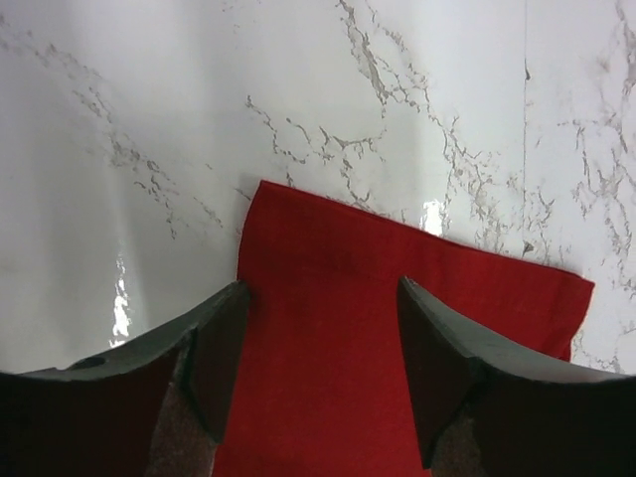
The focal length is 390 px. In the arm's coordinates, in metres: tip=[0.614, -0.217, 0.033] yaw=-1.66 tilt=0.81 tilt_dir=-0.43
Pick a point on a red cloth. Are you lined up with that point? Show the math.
Red cloth: pixel (321, 406)
Spot straight below the gripper: (310, 282)
Error right in the image ≈ 0.005 m
Error up in the image ≈ -0.057 m
Image right, in the arm's axes = (cos(yaw), sin(yaw)) = (cos(-1.66), sin(-1.66)) = (-0.089, -0.996)
Image up, in the arm's axes = (-sin(yaw), cos(yaw)) = (0.996, -0.089)
Move = error right * image right + error up * image up = 0.005 * (-0.089, -0.996) + (-0.057) * (0.996, -0.089) = (-0.057, 0.000) m
Target = tip + move = (0.614, -0.217) + (-0.057, 0.000) = (0.557, -0.217) m
Distance to move = sqrt((-0.057)^2 + 0.000^2) = 0.057 m
Lined up (within 0.02 m)? 0.057 >= 0.02, so no
